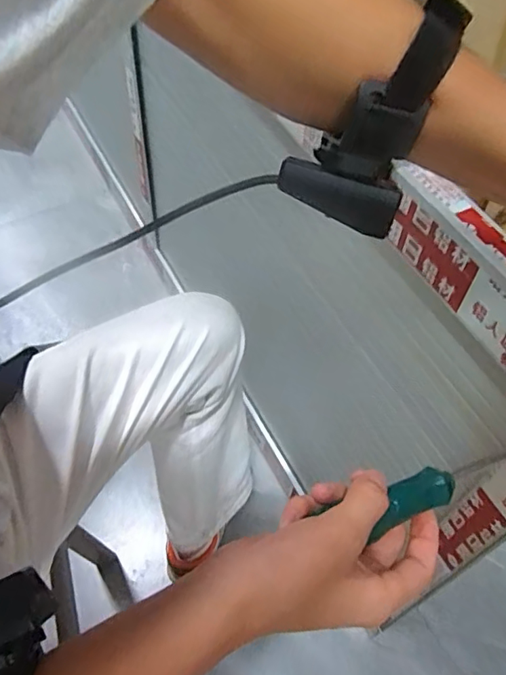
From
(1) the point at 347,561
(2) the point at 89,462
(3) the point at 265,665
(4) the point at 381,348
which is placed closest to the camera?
(1) the point at 347,561

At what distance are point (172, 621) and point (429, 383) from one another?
363mm

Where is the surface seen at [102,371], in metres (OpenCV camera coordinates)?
(-0.152, 0.038, 0.553)

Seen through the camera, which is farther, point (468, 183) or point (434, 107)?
point (468, 183)

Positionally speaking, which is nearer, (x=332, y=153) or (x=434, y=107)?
(x=434, y=107)

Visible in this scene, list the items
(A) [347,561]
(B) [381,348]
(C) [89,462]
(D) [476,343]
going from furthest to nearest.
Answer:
(B) [381,348] → (C) [89,462] → (D) [476,343] → (A) [347,561]

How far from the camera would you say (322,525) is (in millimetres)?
259

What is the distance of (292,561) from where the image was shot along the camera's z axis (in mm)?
249

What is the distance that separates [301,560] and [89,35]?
264 mm

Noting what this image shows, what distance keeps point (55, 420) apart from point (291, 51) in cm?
38.9

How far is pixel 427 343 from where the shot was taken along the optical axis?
1.638ft

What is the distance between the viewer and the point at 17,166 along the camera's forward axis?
148.8 cm

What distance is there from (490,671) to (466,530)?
0.454 meters

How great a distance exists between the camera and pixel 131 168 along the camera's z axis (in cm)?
147.6

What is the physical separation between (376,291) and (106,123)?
1.189 meters

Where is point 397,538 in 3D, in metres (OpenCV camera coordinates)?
(0.086, 0.120, 0.300)

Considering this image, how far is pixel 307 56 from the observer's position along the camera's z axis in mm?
263

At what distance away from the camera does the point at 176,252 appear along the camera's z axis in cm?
117.5

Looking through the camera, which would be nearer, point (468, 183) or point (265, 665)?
point (468, 183)

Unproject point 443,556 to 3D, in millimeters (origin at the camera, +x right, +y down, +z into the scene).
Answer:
(207, 238, 542)

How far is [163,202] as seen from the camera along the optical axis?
1.098 metres

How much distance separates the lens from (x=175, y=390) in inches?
23.27

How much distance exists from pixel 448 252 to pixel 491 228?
34 millimetres
